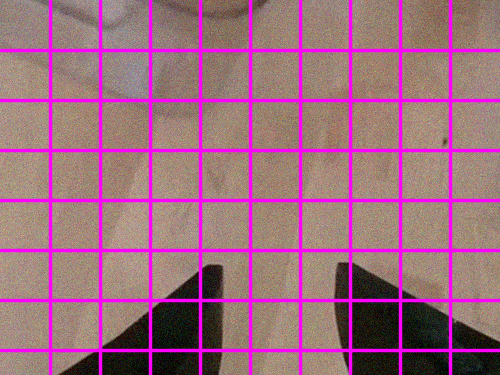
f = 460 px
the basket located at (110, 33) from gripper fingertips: 210 millimeters.
